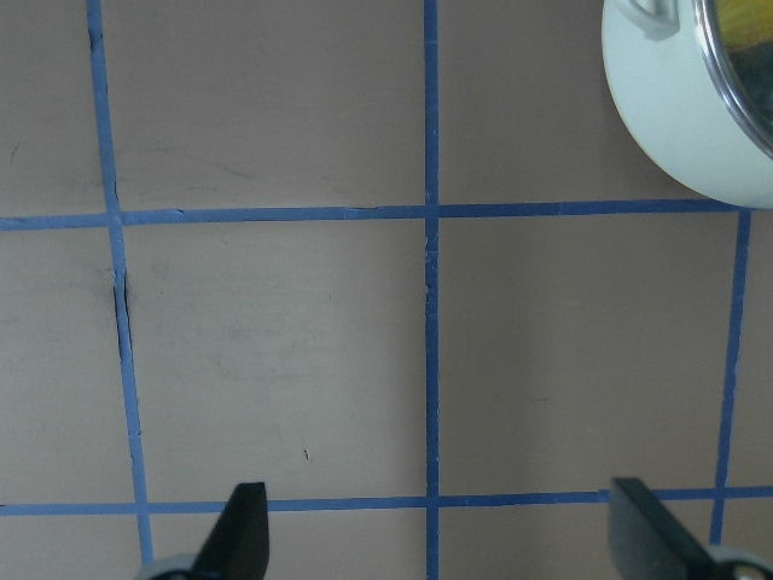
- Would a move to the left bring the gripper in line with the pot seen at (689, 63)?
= no
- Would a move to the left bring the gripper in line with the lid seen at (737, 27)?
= no
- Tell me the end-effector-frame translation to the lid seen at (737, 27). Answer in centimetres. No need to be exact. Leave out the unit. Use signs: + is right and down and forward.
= 19, -19, 18
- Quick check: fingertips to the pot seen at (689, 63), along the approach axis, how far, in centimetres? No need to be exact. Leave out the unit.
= 14
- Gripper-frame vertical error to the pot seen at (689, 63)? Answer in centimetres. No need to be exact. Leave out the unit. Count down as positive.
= -16
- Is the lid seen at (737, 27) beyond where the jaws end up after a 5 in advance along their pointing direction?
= yes
